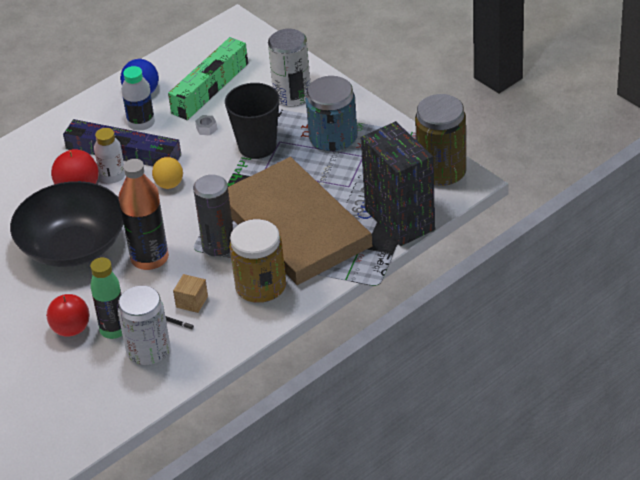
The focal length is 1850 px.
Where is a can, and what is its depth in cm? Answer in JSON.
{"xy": [213, 214], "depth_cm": 282.8}
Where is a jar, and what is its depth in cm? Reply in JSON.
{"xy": [143, 325], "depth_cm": 267.7}
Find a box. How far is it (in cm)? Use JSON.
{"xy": [208, 78], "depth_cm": 315.0}
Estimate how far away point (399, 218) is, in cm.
284.5
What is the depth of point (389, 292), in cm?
390.8
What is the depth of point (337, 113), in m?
3.00
